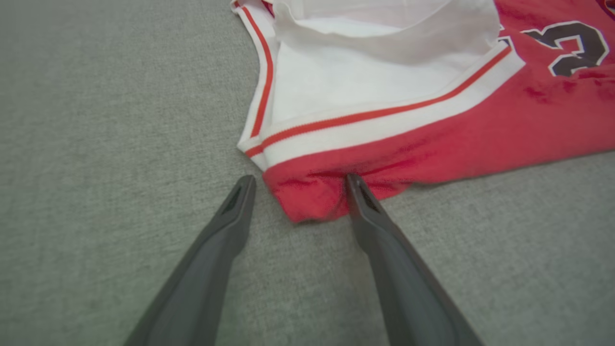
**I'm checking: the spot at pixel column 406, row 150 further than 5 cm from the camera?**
yep

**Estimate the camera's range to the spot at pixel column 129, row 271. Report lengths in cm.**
8.2 cm

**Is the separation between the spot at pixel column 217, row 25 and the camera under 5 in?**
nope

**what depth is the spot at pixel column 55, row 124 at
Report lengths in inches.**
4.5 in

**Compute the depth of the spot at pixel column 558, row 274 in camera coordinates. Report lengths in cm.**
9.3 cm

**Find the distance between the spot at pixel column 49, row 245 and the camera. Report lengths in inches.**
3.3 in

